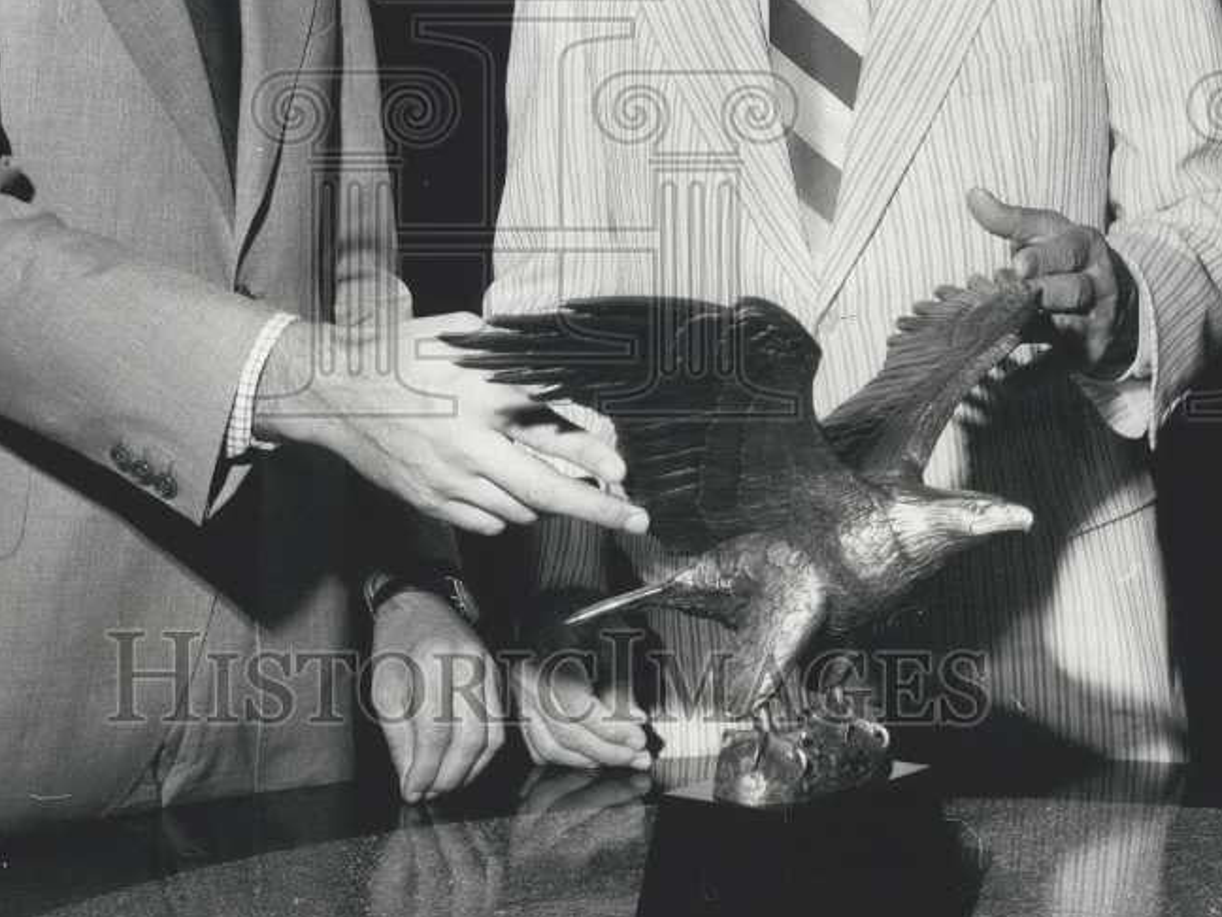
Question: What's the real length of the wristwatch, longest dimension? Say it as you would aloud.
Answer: Six centimetres.

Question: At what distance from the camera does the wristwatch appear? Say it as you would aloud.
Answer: One hundred ninety-two centimetres.

